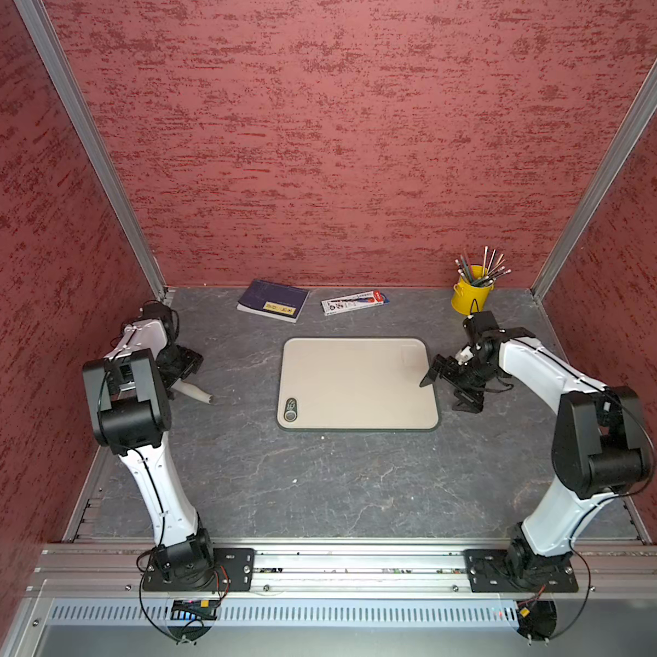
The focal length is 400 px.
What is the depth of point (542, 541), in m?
0.622
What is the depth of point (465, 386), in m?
0.816
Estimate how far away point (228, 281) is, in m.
1.256
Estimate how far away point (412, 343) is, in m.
1.104
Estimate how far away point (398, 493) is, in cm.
85.1
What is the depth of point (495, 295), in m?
1.216
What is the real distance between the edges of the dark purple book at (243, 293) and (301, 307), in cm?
18.9
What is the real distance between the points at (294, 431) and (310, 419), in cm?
4.6
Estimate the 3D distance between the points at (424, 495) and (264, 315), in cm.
64.0
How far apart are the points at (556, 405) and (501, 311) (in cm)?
68.3
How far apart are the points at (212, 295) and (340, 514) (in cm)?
73.7
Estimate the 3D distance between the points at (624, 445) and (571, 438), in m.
0.064
